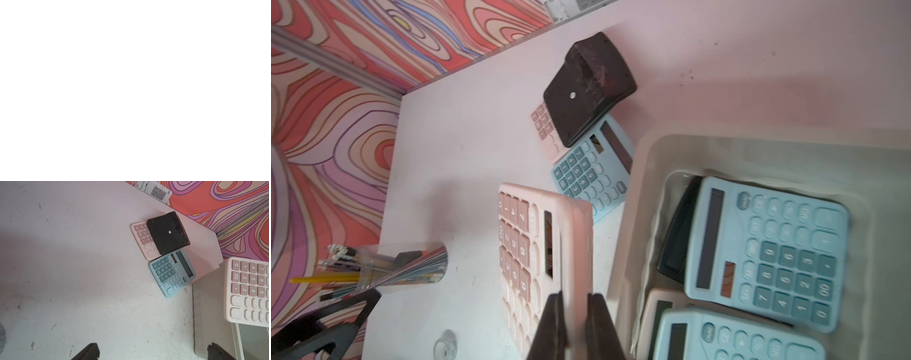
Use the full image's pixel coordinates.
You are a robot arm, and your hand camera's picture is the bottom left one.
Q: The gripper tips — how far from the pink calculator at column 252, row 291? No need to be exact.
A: 9 inches.
